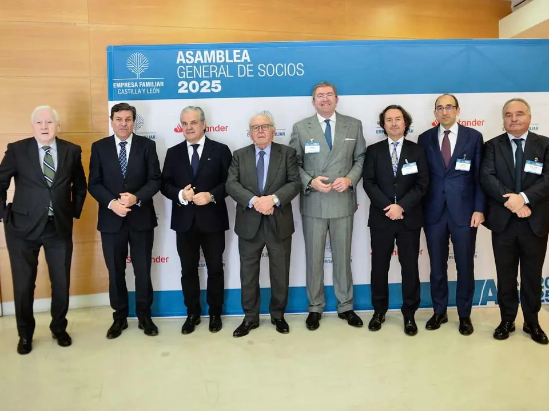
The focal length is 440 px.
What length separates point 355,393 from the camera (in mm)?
2805

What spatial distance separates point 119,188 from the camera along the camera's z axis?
3.58 meters

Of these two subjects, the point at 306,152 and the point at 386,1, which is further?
the point at 386,1

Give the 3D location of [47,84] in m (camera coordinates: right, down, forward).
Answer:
(-2.23, -1.19, 4.34)

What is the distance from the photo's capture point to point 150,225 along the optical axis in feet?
12.0

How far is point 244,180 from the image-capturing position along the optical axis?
11.9 feet

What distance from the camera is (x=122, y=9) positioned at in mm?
4467

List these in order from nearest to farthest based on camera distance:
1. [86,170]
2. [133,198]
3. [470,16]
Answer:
[133,198] < [86,170] < [470,16]

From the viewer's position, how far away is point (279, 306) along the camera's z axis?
380 centimetres

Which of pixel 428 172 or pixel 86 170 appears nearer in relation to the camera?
pixel 428 172

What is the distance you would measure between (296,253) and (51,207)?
6.99 ft

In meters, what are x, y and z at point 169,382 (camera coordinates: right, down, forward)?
(-0.70, 1.19, 2.96)

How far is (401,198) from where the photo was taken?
140 inches

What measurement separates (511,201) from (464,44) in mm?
1659

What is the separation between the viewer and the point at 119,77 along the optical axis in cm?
395

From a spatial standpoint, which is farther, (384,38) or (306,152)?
(384,38)

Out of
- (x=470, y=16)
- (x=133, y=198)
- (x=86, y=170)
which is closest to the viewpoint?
(x=133, y=198)

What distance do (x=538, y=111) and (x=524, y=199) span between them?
1380 mm

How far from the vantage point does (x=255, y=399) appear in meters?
2.75

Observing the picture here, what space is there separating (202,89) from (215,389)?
255cm

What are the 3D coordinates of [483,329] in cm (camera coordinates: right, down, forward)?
(178, 106, 377)

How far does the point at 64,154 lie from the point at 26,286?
1073 mm

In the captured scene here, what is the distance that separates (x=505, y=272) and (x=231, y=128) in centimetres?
262
